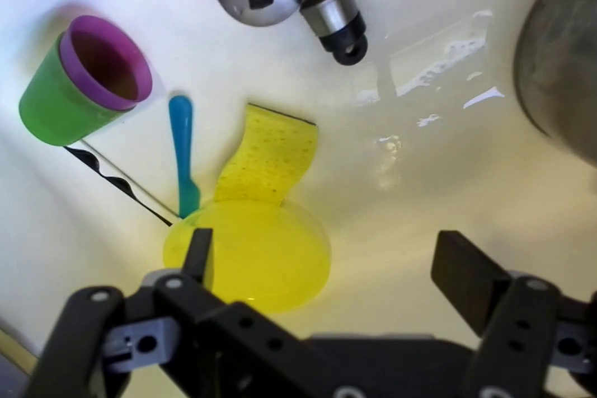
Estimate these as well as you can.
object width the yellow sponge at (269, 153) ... 69 millimeters
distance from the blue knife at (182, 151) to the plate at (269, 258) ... 155 millimeters
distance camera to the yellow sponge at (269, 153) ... 387 millimeters
